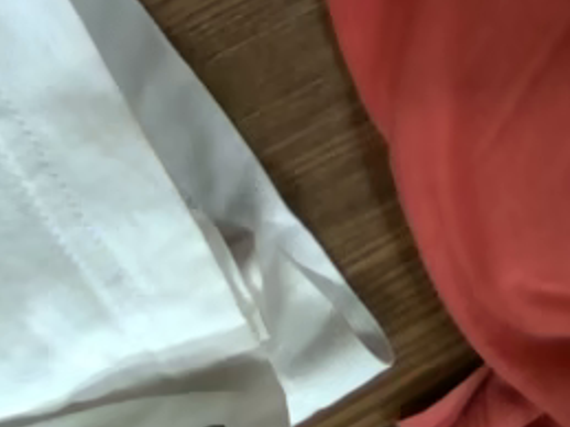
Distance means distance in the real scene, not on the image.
The spot at [324, 221] lies at a distance from the spot at [293, 51] of about 4.7 cm.
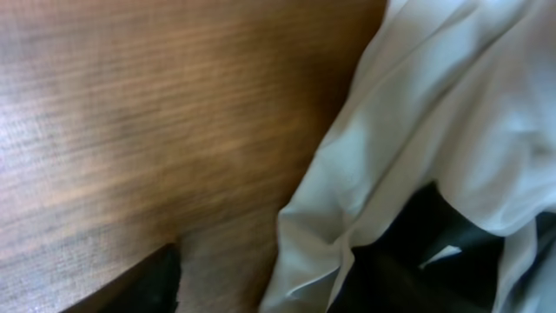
The spot at [267, 170] lies at a distance from the spot at [294, 125] of about 2.0 cm.
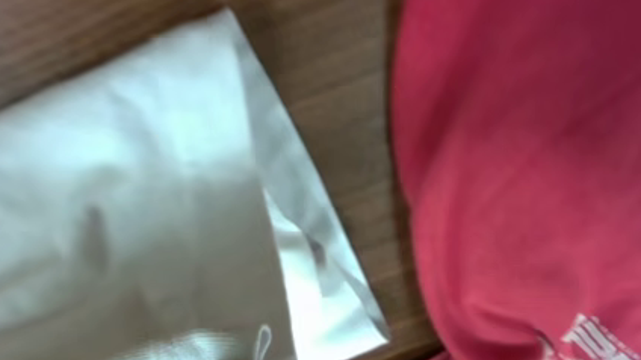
The spot at [631, 144] lies at a distance from the spot at [157, 145] of about 16.6 cm.
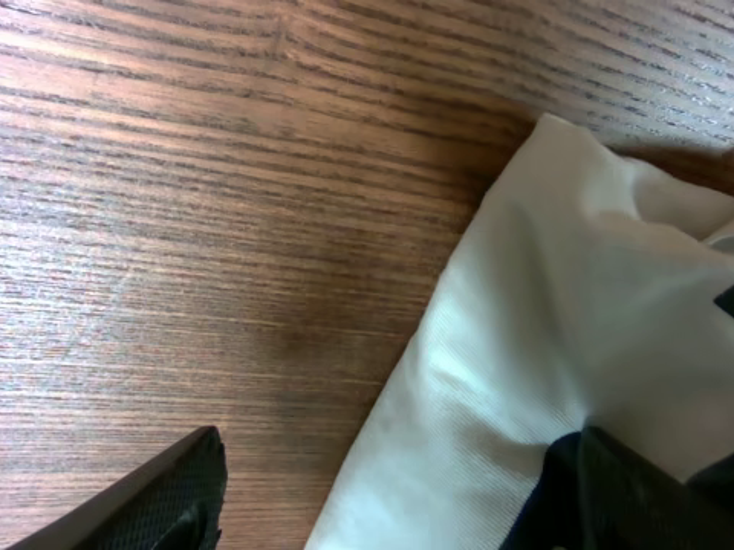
The spot at [308, 310] lies at a distance from the spot at [667, 291] of about 7.5 cm.
